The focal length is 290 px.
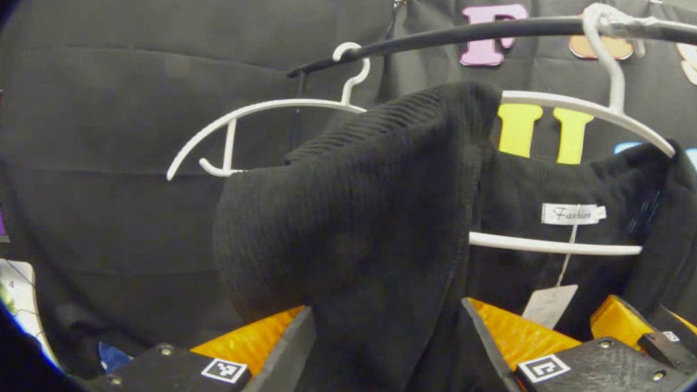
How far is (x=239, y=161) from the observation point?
91.2cm

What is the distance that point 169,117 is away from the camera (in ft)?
2.404

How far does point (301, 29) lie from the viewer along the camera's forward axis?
884 mm

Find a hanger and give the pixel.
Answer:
(616,93)

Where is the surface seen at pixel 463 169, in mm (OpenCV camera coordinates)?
(51, -13, 118)

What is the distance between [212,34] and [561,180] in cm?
102.0

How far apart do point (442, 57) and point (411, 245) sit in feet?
3.596

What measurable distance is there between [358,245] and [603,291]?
210mm

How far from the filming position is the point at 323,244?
0.406 feet

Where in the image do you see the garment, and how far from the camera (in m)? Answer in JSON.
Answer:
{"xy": [366, 234], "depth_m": 0.125}

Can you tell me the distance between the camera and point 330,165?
118 mm

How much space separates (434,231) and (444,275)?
2.6 cm

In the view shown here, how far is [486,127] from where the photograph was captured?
0.389 feet

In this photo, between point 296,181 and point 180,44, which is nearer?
point 296,181

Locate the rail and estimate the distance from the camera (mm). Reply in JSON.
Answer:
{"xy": [526, 30], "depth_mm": 156}

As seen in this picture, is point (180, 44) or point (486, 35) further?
point (180, 44)

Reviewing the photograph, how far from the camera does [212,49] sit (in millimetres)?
739

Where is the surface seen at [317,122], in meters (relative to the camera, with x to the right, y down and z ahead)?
(-0.125, -0.314, 1.041)

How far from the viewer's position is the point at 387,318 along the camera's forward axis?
132mm

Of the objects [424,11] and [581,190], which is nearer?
[581,190]
